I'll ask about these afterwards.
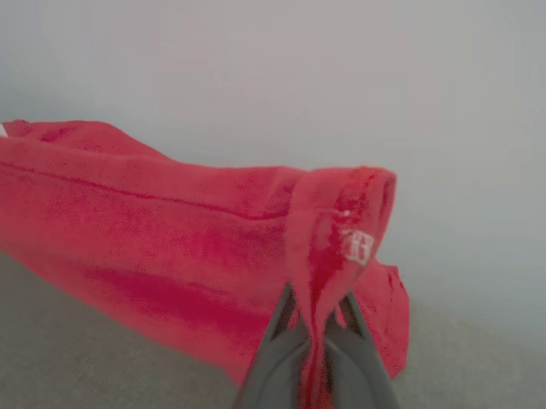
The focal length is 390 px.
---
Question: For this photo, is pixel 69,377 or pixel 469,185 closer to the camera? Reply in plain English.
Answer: The closer one is pixel 69,377.

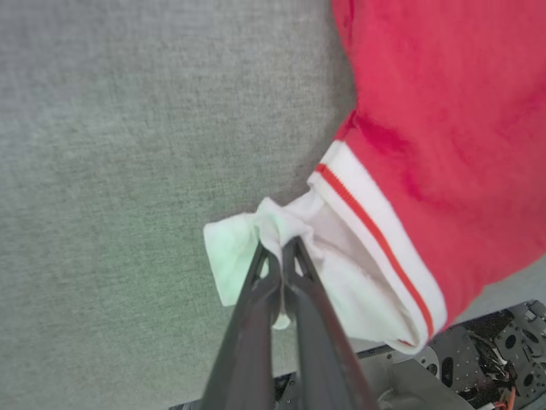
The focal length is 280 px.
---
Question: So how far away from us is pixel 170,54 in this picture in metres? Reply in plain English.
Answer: That's 0.105 meters.

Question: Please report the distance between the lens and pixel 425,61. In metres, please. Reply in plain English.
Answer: About 0.116 meters from the camera.

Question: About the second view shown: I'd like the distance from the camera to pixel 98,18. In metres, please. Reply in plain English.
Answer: Somewhere near 0.100 meters.

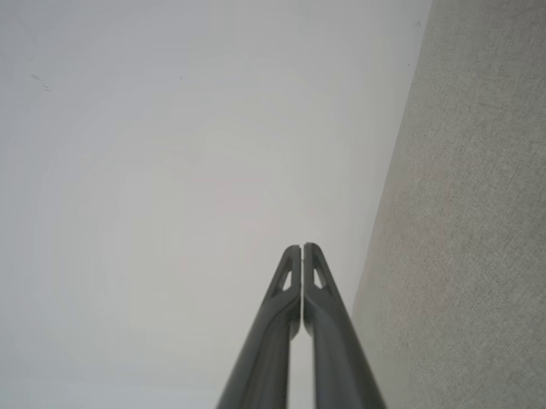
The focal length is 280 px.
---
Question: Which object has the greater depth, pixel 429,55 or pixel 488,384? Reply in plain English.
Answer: I'd go with pixel 429,55.

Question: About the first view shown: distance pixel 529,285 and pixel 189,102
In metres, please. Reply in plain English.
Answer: My estimate is 0.414 meters.

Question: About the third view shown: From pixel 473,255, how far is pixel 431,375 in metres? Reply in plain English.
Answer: Looks like 0.123 meters.

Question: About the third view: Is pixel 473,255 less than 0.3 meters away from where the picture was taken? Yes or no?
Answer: yes

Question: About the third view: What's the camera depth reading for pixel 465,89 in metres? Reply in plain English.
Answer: That's 0.213 meters.

